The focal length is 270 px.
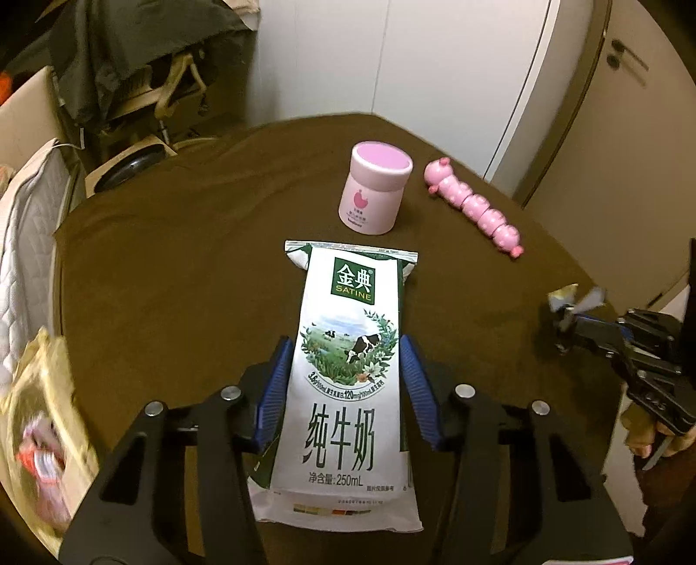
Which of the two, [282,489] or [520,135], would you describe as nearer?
[282,489]

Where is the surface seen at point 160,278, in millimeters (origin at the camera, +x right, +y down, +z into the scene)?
(-141, 1, 169)

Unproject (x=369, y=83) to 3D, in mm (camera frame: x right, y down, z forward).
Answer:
(68, -552, 607)

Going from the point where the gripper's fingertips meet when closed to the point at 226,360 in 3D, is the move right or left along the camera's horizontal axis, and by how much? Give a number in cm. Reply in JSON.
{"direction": "left", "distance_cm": 7.2}

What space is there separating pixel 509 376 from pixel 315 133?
0.37 m

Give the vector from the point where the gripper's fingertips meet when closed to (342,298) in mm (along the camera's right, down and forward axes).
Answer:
(-1, -24, 7)

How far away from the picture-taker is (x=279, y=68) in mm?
846

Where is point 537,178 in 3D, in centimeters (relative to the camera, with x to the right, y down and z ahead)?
(76.4, -39.6, 80.2)

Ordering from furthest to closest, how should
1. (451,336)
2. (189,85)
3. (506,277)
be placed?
(189,85) → (506,277) → (451,336)

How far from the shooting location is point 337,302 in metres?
0.14

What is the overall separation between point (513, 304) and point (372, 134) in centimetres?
31.6

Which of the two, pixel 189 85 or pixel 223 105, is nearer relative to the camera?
pixel 189 85

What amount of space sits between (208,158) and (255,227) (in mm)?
145

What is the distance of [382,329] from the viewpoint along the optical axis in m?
0.13

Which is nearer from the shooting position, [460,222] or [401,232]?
[401,232]

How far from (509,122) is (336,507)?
24.63 inches

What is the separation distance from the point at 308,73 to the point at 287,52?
0.17m

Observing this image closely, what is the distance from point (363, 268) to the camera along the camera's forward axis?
153 millimetres

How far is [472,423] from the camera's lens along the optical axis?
2.39 inches

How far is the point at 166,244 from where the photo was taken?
0.615ft

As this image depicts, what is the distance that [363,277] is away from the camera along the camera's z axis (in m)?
0.15

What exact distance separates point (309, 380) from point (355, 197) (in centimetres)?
15.0

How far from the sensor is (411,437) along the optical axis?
0.13 metres

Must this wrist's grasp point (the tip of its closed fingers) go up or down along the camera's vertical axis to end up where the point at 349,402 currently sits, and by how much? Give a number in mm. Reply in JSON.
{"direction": "down", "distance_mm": 20}

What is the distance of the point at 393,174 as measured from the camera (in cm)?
18.6

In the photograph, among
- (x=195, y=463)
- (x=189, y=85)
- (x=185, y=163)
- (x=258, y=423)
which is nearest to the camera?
(x=258, y=423)

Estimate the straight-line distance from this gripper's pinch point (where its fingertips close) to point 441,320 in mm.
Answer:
94
